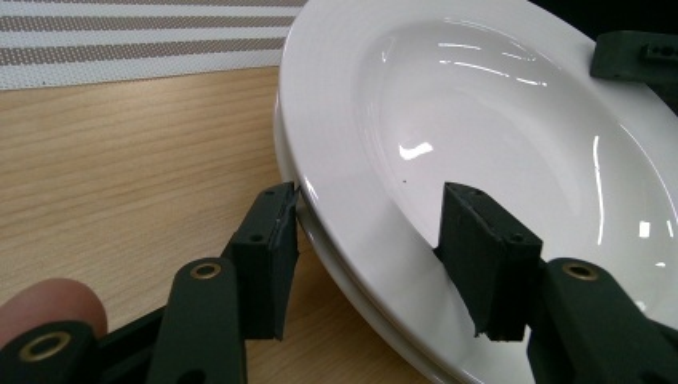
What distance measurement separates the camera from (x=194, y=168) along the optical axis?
0.477 ft

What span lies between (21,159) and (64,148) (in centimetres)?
1.3

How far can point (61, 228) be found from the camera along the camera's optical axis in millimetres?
115

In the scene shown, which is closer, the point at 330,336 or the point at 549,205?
the point at 330,336

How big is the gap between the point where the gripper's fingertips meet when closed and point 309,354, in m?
0.053

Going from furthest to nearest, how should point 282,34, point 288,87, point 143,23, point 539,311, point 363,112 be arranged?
point 282,34, point 143,23, point 363,112, point 288,87, point 539,311

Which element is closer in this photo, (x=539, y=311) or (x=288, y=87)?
(x=539, y=311)

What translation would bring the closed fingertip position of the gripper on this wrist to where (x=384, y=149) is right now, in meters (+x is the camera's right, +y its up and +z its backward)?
(0.010, 0.026, -0.040)

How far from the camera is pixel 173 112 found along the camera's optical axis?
0.158m

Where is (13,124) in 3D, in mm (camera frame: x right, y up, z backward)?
(-122, 25, -129)

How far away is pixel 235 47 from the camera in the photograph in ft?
0.656

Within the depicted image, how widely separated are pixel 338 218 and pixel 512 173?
123mm

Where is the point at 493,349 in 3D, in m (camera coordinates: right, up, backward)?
(0.037, -0.038, -0.083)

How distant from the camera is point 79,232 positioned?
116mm

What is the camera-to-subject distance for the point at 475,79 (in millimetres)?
190

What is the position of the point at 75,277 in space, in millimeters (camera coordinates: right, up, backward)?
(-83, -27, -108)

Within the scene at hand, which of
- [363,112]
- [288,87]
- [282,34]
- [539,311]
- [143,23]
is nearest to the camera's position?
[539,311]

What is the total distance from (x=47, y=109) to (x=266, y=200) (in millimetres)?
115

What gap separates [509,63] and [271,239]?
180 mm

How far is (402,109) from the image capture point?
0.554 feet

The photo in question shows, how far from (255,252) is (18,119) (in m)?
0.128

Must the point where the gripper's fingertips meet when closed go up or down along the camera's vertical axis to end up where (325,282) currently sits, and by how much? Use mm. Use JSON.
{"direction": "down", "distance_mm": 28}

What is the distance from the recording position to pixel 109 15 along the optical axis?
7.02 inches

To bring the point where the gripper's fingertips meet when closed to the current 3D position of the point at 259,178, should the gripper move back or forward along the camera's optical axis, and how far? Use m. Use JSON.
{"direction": "forward", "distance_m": 0.041}

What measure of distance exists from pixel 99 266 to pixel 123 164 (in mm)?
43

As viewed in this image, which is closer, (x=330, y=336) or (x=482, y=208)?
(x=482, y=208)

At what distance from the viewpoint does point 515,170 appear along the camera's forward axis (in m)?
0.177
